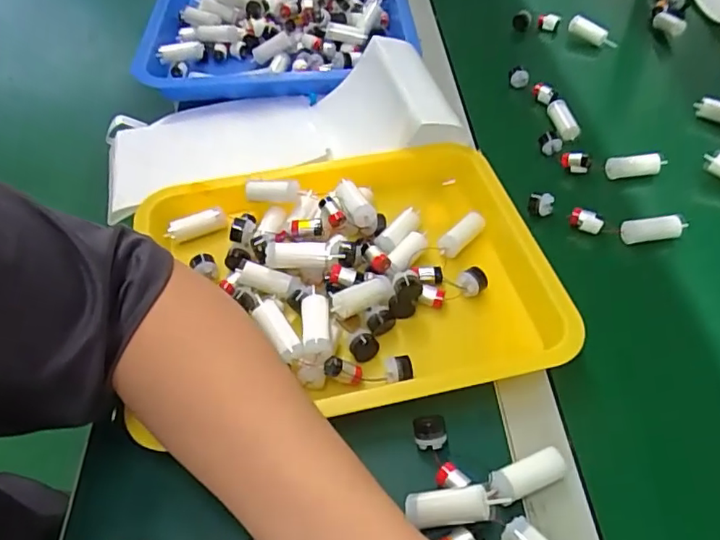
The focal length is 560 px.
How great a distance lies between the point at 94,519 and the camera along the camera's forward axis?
1.187 feet

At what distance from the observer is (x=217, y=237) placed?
534 millimetres

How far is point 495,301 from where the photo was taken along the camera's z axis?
17.77 inches

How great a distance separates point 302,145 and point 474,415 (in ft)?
1.322

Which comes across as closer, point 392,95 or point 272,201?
point 272,201

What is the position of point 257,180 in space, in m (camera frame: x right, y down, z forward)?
(-0.095, -0.083, 0.520)

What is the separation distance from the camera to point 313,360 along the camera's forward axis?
1.329 ft

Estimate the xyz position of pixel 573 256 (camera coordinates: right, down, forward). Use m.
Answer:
(0.210, -0.013, 0.552)

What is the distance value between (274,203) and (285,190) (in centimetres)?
1.7

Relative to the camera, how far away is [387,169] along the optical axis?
0.553 metres

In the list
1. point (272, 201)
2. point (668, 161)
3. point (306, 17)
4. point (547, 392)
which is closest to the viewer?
point (547, 392)

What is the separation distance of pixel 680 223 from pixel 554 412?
24.1 centimetres

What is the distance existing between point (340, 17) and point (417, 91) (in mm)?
181

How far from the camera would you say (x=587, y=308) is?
567 millimetres

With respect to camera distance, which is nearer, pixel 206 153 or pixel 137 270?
pixel 137 270

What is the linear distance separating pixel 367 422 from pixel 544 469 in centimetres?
12.1

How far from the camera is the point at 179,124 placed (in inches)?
26.35

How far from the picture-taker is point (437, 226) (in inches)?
22.31

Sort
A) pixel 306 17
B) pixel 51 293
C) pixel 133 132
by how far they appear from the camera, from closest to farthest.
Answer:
pixel 51 293
pixel 133 132
pixel 306 17

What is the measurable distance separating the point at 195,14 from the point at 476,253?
1.824ft

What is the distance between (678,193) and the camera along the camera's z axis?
0.583 metres

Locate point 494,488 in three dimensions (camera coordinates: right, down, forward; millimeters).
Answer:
(86, 140, 360)

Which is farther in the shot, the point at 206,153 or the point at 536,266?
the point at 206,153
